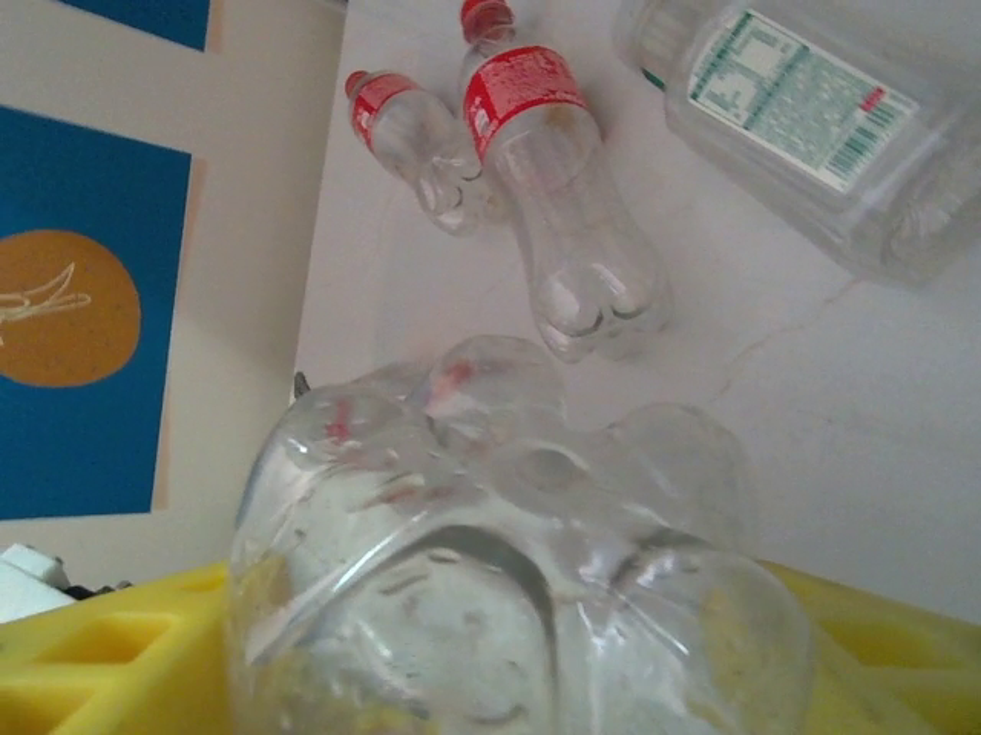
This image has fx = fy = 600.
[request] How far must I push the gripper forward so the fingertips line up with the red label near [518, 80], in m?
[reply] 0.262 m in the pointing direction.
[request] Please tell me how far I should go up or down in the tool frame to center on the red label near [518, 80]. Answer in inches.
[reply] Go 2.6 in up.
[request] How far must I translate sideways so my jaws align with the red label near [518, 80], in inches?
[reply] 0.5 in right or so.
